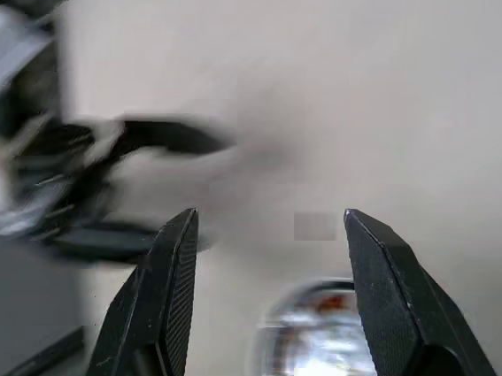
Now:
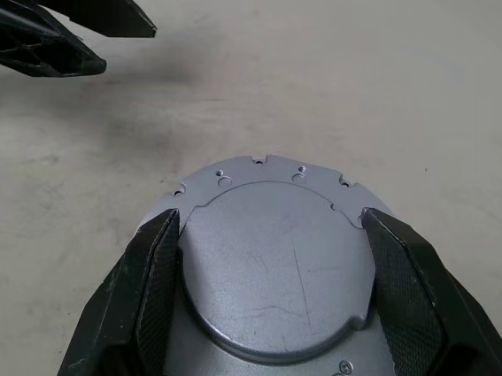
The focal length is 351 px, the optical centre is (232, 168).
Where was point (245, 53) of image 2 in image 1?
[293, 116]
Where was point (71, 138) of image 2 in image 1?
hidden
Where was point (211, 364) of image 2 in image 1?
out of view
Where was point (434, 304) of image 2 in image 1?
on the gripper
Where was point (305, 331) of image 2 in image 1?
out of view
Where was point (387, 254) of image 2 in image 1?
on the gripper
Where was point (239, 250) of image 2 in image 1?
out of view
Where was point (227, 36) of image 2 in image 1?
[270, 97]
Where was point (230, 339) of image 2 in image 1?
out of view
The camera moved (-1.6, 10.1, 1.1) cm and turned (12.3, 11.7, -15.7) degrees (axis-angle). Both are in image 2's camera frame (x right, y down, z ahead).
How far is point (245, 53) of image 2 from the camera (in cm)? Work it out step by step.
Same point in image 1: (293, 116)
Lens distortion: small
Corrected for the turn = (293, 116) rotated by (-12.3, -11.7, 15.7) degrees = (222, 200)
Disparity in y = 200 − 53 = 147 px
Pixels from centre = 200 − 168 = 32 px
Depth = (focal length × move down − pixels from centre × move ahead) / disparity = (351 × 10.1 − 32 × 1.1) / 147 = (3545.1 − 35.2) / 147 = 3509.9 / 147 = 23.9 cm
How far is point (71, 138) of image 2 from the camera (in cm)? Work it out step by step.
Same point in image 1: hidden, so can't triangulate
Estimated depth ≈ 18.4 cm
